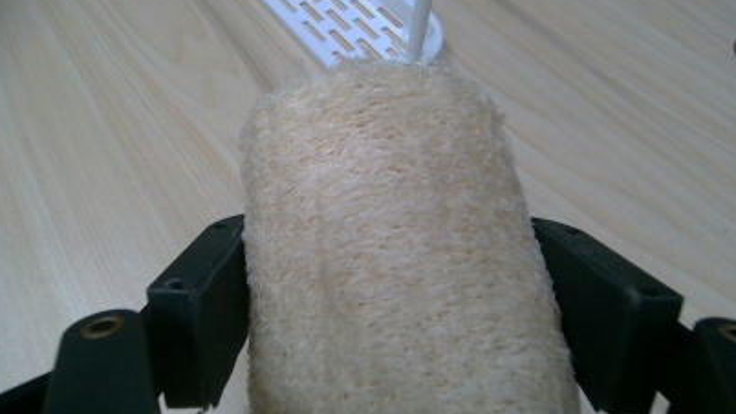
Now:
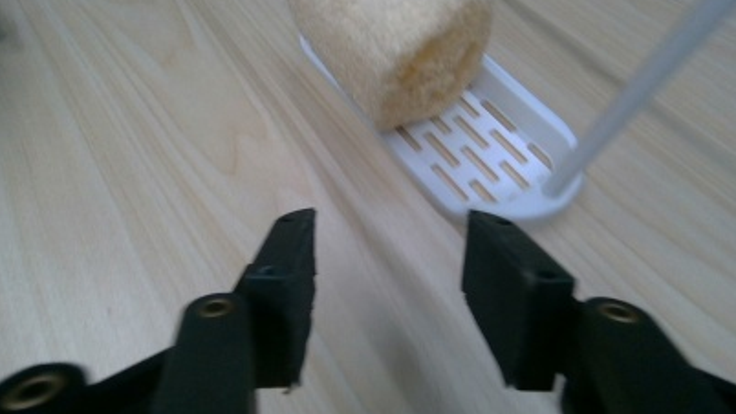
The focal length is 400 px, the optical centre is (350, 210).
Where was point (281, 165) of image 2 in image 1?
[215, 54]
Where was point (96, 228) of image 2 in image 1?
[71, 98]
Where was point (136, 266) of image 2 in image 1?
[102, 122]
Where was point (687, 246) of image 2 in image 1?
[522, 100]
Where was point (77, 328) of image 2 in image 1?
[58, 161]
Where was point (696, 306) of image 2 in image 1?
[520, 137]
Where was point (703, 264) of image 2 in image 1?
[532, 111]
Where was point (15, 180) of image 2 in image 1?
[7, 69]
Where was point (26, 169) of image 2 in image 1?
[15, 61]
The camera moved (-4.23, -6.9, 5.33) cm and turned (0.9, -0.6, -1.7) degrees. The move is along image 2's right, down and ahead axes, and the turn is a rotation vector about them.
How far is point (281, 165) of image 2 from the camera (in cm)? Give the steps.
Same point in image 1: (215, 54)
Lens distortion: small
Without the rotation = (215, 54) rotated by (-0.9, 0.6, 1.7) degrees = (225, 58)
Parallax in y = 58 − 165 = -107 px
Pixels from centre = 58 − 210 = -152 px
Depth = (focal length × move down − pixels from centre × move ahead) / parallax = (400 × (-6.9) − (-152) × 5.33) / (-107) = (-2760 − (-810.16)) / (-107) = -1949.84 / (-107) = 18.2 cm
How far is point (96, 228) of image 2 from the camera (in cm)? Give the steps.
Same point in image 1: (71, 98)
Lens distortion: small
Without the rotation = (71, 98) rotated by (-0.9, 0.6, 1.7) degrees = (82, 97)
Parallax in y = 97 − 228 = -131 px
Pixels from centre = 97 − 210 = -113 px
Depth = (focal length × move down − pixels from centre × move ahead) / parallax = (400 × (-6.9) − (-113) × 5.33) / (-131) = (-2760 − (-602.29)) / (-131) = -2157.71 / (-131) = 16.5 cm
